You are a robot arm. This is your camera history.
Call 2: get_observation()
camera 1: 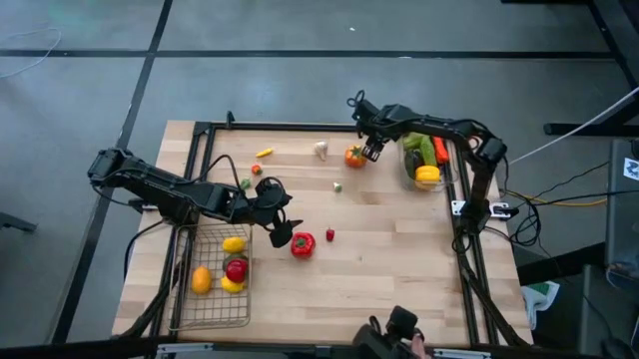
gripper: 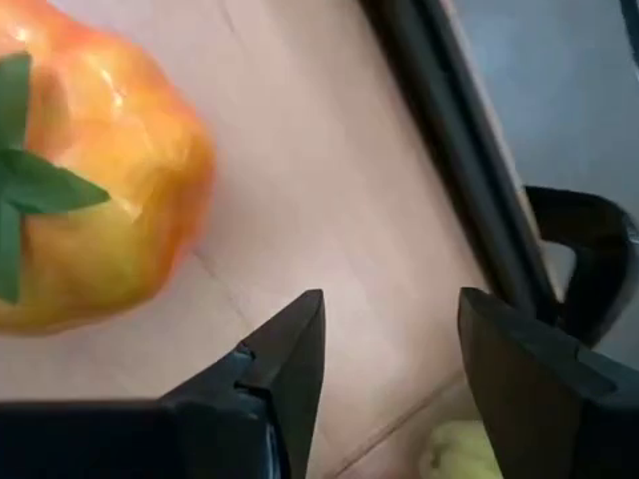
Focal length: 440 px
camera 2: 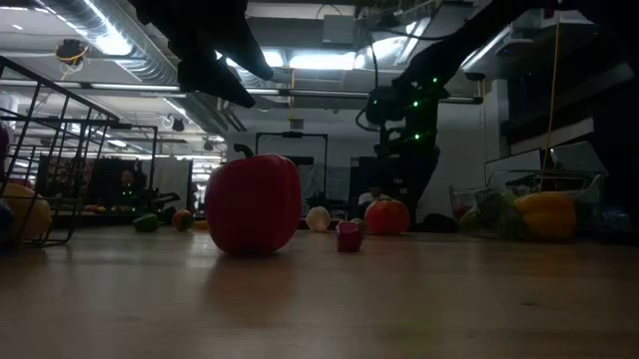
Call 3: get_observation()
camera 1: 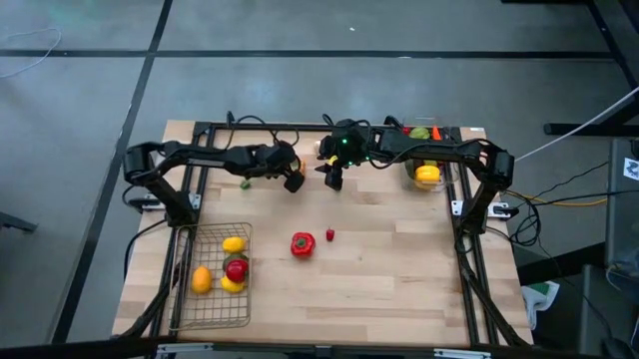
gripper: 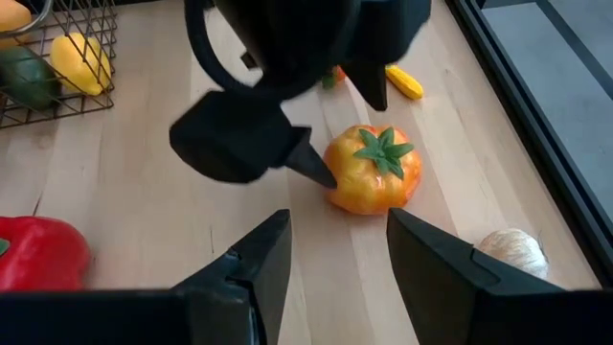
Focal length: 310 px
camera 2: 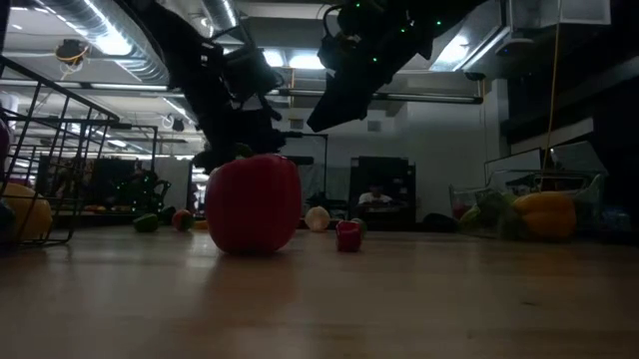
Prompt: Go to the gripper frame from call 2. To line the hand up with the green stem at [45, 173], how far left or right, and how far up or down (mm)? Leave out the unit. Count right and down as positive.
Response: [-65, -39]

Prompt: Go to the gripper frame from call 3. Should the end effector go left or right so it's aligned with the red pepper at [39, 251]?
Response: left

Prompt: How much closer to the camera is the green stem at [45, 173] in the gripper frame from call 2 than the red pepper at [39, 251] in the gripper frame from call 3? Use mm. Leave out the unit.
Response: 125

